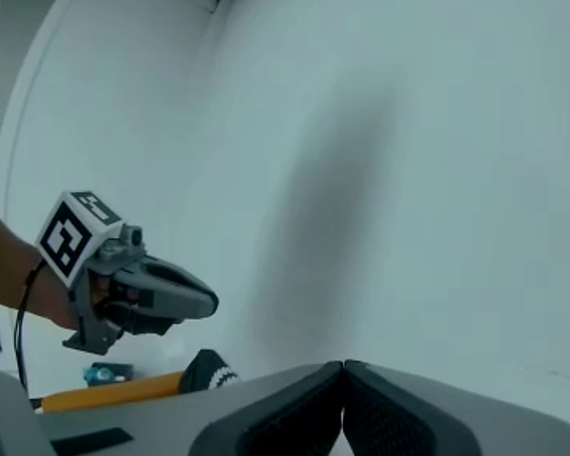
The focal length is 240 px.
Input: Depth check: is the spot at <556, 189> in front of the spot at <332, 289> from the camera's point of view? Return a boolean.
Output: True
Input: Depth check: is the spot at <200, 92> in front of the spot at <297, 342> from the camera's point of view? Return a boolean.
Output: False
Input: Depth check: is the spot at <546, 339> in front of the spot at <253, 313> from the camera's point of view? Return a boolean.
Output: True
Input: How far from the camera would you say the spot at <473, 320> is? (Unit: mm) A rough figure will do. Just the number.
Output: 253
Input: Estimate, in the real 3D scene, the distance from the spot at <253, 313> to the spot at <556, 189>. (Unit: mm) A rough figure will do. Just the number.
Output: 764
